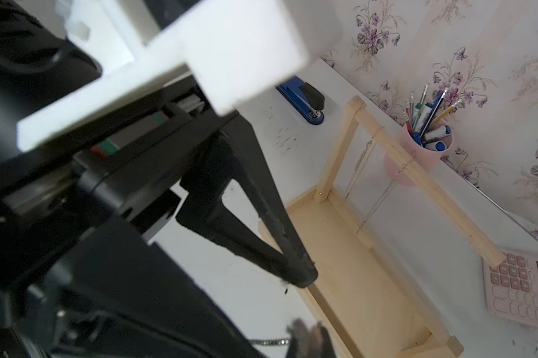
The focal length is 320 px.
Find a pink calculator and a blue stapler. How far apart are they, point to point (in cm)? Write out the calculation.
Pink calculator: pixel (528, 286), depth ≈ 56.1 cm
Blue stapler: pixel (309, 104), depth ≈ 67.3 cm
Offset in the image plane ≈ 50.3 cm
Depth offset = 67.3 − 56.1 = 11.2 cm
Distance = √(offset in the image plane² + depth offset²) = √(50.3² + 11.2²) = 51.5 cm
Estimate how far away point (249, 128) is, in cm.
14.9
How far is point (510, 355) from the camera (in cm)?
51.6
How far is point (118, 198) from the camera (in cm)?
9.5
